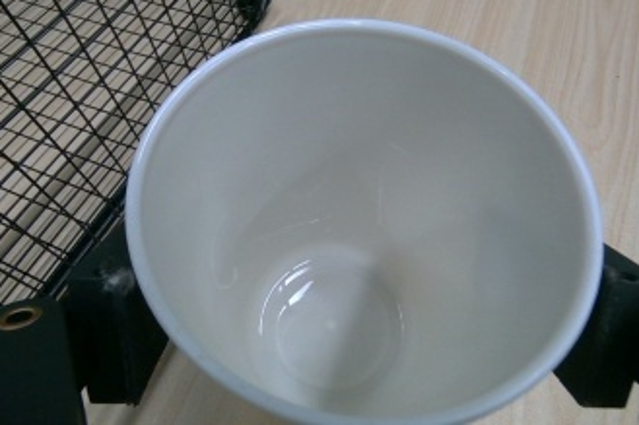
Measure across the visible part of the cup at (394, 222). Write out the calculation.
Real size ≈ 6.1 cm
Edge pixels: (127, 222), (601, 222)
Size in the image = 601 − 127 = 474 px
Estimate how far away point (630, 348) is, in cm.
6.6
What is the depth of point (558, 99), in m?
0.21
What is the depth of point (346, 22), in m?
0.07
